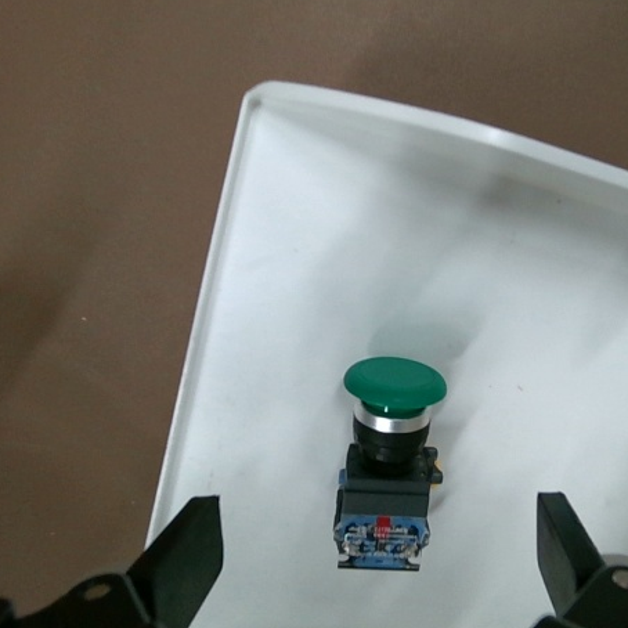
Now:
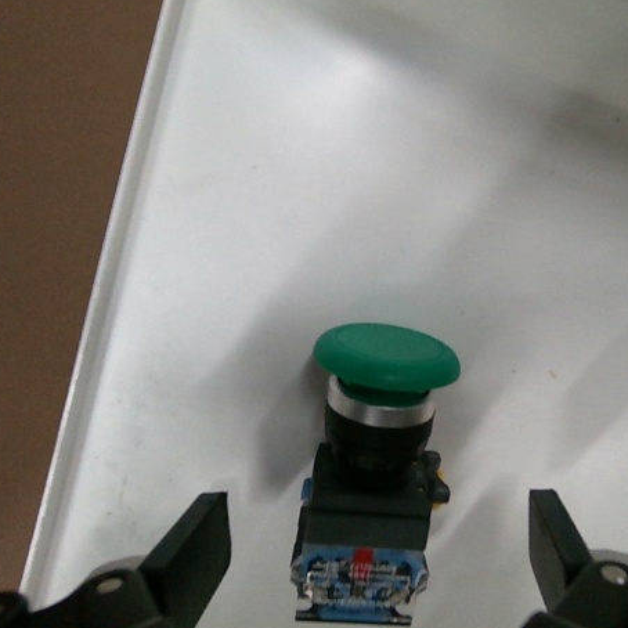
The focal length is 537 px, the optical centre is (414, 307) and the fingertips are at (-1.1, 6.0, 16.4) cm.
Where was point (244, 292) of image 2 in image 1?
[292, 337]
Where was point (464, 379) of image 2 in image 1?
[452, 394]
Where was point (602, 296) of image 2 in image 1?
[554, 330]
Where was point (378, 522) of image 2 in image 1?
[393, 498]
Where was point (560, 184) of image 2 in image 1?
[519, 251]
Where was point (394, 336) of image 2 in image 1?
[400, 368]
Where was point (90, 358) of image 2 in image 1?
[187, 390]
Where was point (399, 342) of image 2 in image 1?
[402, 372]
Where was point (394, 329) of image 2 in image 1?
[400, 362]
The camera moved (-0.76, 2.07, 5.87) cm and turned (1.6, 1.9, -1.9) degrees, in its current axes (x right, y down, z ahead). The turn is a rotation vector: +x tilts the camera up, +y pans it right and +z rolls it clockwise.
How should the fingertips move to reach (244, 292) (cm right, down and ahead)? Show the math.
Same point in image 1: (292, 337)
Lens distortion: small
Without the rotation = (292, 337) rotated by (-1.6, -1.9, 1.9) degrees = (272, 348)
Shift in y = 348 − 292 = 56 px
Pixels from centre = 348 − 307 = 41 px
Depth = (focal length × move down − pixels from centre × move ahead) ÷ shift = (537 × 2.07 − 41 × 5.87) ÷ 56 = (1111.59 − 240.67) ÷ 56 = 870.92 ÷ 56 = 15.6 cm
Right of the camera = (x − centre x) × depth ÷ focal length = (244 − 414) × 15.6 ÷ 537 = -4.9 cm
Down from the camera = (y − centre y) × depth ÷ focal length = (292 − 307) × 15.6 ÷ 537 = -0.4 cm
Offset = (right, down, depth) − fingertips = (-4.9, -0.4, 15.6) − (-1.1, 6.0, 16.4) = (-3.8, -6.4, -0.8) cm
Between the fingers? no
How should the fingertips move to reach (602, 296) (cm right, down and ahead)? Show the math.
Same point in image 1: (554, 330)
Lens distortion: small
Without the rotation = (554, 330) rotated by (-1.6, -1.9, 1.9) degrees = (534, 349)
Shift in x = 534 − 602 = -68 px
Pixels from centre = 534 − 414 = 120 px
Depth = (focal length × move right − pixels from centre × move ahead) ÷ shift = (537 × (-0.76) − 120 × 5.87) ÷ (-68) = (-408.12 − 704.4) ÷ (-68) = -1112.52 ÷ (-68) = 16.4 cm
Right of the camera = (x − centre x) × depth ÷ focal length = (602 − 414) × 16.4 ÷ 537 = 5.7 cm
Down from the camera = (y − centre y) × depth ÷ focal length = (296 − 307) × 16.4 ÷ 537 = -0.3 cm
Offset = (right, down, depth) − fingertips = (5.7, -0.3, 16.4) − (-1.1, 6.0, 16.4) = (6.8, -6.3, 0.0) cm
Between the fingers? no
